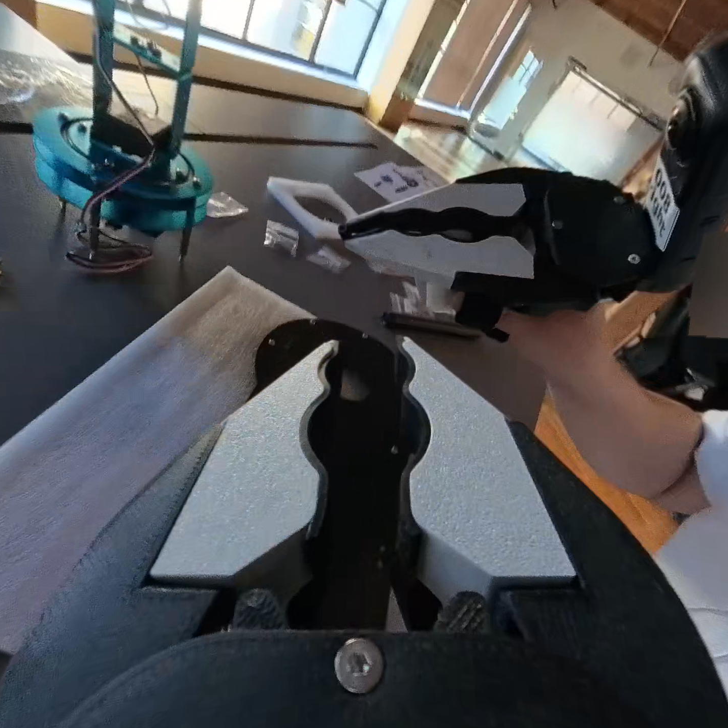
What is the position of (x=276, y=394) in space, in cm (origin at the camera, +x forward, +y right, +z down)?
(10.5, -2.2, 0.8)

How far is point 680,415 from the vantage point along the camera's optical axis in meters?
0.336

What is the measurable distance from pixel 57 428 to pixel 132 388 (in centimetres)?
4.7

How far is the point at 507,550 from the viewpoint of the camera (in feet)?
0.216

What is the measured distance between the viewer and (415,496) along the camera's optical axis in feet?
0.249

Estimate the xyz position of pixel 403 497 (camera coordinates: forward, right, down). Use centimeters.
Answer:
(7.6, 0.7, 2.5)

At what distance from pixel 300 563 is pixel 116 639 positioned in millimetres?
27

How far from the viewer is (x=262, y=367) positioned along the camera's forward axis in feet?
1.060

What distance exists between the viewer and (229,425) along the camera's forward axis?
0.310 ft

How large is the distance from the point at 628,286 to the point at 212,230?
391mm

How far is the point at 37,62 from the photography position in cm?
50.7

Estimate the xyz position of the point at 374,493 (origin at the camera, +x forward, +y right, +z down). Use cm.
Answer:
(28.5, 0.8, 9.1)

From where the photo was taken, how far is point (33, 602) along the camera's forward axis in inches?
6.93

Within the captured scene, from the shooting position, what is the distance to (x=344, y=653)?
0.166 feet

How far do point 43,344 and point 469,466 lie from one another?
0.293m

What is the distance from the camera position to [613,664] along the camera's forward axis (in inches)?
2.02

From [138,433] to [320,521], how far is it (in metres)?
0.219

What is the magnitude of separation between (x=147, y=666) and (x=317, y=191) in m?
0.643
